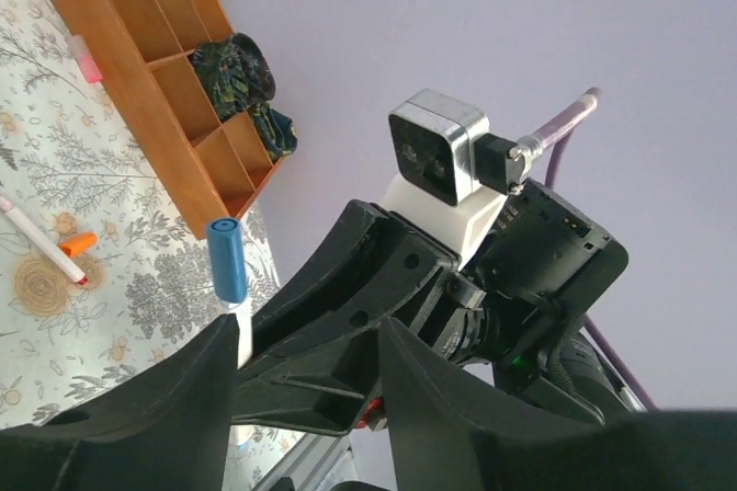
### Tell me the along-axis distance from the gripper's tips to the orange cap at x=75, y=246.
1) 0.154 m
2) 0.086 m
1) 0.154 m

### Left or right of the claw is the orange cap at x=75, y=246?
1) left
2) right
1) left

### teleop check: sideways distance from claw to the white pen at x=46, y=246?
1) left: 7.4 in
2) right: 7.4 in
1) left: 7.4 in

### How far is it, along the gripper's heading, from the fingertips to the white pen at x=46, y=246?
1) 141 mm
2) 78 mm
1) 141 mm

